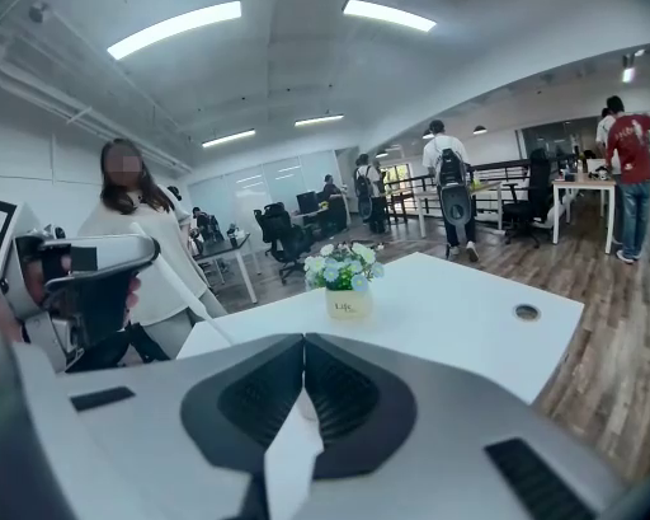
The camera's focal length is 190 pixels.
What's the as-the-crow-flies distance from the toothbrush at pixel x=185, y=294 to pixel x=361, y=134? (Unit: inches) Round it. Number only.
259
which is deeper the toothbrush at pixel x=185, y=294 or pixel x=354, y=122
pixel x=354, y=122
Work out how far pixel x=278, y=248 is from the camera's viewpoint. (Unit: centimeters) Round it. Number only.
255
